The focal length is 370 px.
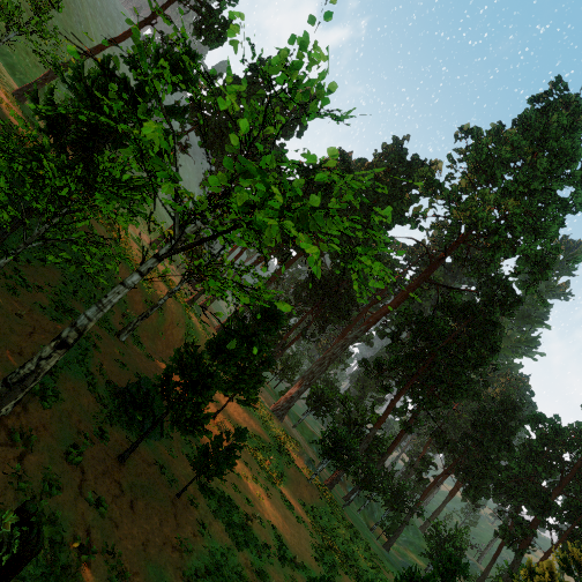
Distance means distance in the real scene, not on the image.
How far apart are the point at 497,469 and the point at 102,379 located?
46.1 m

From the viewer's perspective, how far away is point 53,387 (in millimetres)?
13010

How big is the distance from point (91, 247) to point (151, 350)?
1720 centimetres

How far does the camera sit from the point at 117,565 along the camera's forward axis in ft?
33.3

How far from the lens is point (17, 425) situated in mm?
10458

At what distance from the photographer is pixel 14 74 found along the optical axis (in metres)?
34.1

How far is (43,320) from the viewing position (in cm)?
1615

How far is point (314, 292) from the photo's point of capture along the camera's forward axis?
50487mm

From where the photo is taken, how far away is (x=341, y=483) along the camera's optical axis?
5449 centimetres

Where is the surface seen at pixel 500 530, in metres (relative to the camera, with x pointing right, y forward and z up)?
(22.75, 41.76, -25.95)

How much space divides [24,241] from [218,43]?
107 feet

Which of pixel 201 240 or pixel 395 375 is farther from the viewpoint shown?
pixel 395 375

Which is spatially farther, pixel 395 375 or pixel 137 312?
pixel 395 375

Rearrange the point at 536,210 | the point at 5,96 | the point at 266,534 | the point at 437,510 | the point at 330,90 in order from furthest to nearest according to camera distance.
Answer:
1. the point at 437,510
2. the point at 536,210
3. the point at 5,96
4. the point at 266,534
5. the point at 330,90

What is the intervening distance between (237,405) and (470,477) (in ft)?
103

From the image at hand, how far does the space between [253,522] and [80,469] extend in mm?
10718

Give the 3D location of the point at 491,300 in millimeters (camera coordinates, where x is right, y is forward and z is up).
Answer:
(22297, 41679, -985)

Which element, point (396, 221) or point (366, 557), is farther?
point (396, 221)

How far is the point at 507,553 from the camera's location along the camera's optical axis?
268ft

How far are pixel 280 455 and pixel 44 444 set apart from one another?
905 inches

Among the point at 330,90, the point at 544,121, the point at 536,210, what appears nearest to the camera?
the point at 330,90

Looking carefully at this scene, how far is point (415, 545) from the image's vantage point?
2166 inches

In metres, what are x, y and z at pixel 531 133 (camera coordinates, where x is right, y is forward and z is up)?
(26.91, 41.11, 17.74)
